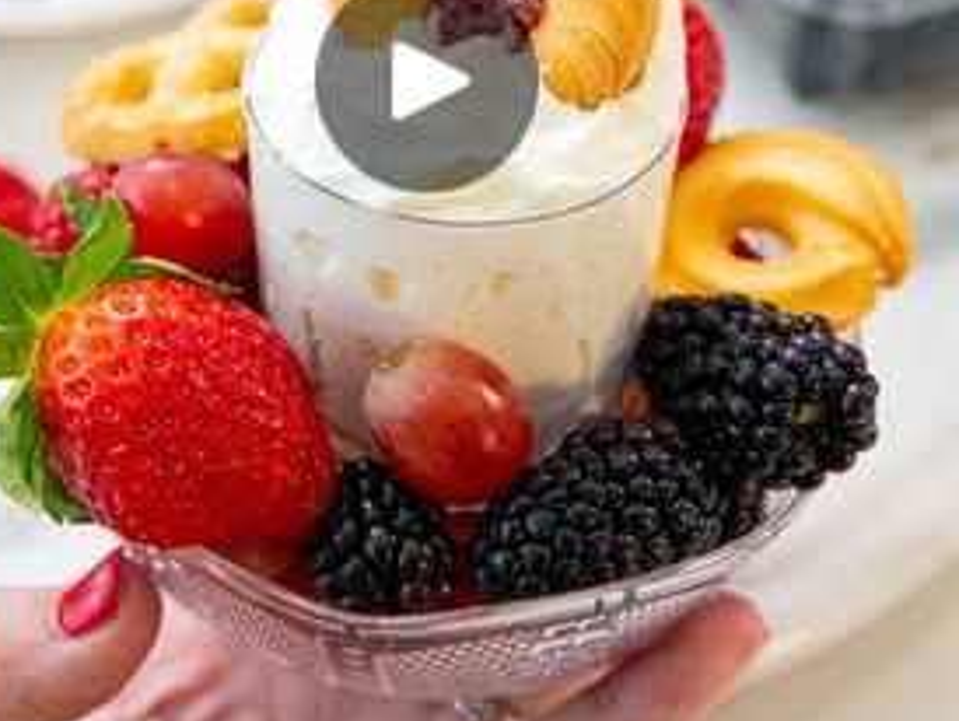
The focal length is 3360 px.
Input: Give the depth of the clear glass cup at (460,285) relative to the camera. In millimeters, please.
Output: 477
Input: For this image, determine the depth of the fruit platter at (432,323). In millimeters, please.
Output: 484
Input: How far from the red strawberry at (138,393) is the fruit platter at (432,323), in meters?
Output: 0.046
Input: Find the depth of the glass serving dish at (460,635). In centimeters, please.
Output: 48.4
